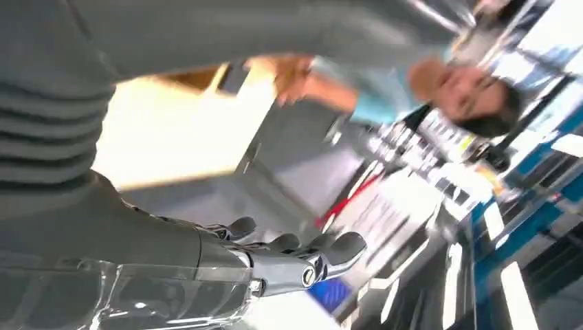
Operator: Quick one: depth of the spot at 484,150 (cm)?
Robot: approximately 194.3 cm
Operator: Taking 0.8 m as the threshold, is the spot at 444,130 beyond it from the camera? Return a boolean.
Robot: true
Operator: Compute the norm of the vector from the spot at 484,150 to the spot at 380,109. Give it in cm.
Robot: approximately 140.9 cm
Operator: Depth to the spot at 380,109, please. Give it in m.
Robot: approximately 0.939 m
